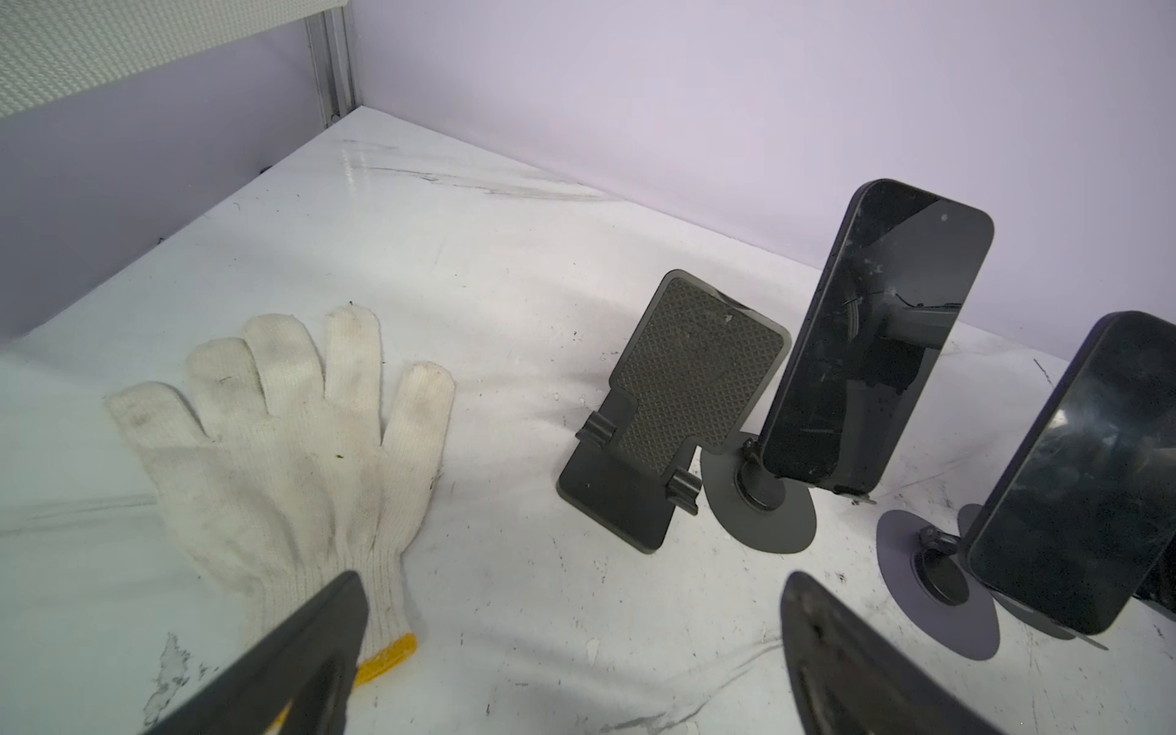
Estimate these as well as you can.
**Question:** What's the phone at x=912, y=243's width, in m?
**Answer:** Around 0.073 m across.

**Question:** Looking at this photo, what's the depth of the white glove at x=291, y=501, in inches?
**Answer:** I'd say 8.1 in.

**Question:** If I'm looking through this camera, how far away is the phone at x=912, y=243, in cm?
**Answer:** About 19.8 cm.

